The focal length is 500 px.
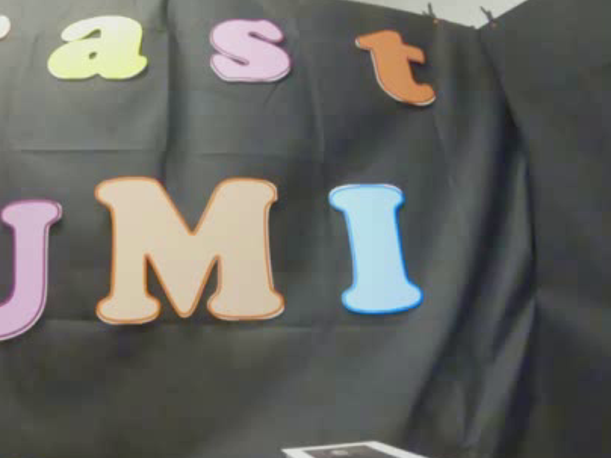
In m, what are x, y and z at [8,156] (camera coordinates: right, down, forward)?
(-0.636, -0.213, 0.953)

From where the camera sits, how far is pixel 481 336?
1.08 metres

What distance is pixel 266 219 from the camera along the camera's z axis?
1.05m

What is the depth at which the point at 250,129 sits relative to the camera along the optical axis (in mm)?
1120

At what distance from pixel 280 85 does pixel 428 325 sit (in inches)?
28.36

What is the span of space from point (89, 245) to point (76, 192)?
0.14 metres

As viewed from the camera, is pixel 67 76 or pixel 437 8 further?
pixel 437 8

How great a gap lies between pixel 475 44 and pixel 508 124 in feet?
1.13

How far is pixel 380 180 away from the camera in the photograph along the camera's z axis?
1.16 meters

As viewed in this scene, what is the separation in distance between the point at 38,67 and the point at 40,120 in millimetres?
191

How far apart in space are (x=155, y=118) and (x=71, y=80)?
244mm

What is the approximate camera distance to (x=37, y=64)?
41.41 inches

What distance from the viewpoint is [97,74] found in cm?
107.6

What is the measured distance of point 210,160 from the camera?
1.07 m

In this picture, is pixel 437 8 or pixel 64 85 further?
pixel 437 8

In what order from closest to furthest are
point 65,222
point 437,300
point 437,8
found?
point 65,222 → point 437,300 → point 437,8

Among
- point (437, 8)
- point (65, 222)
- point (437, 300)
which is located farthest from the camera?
point (437, 8)

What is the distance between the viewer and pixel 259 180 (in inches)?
42.52

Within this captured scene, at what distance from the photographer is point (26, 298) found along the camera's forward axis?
867 mm

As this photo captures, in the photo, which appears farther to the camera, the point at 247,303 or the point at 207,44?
the point at 207,44

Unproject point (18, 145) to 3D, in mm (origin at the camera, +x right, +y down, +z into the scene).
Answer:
(-617, -241, 969)

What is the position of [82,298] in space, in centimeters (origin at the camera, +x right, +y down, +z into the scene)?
(-43.8, 15.2, 90.0)

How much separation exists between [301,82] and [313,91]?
0.131 feet
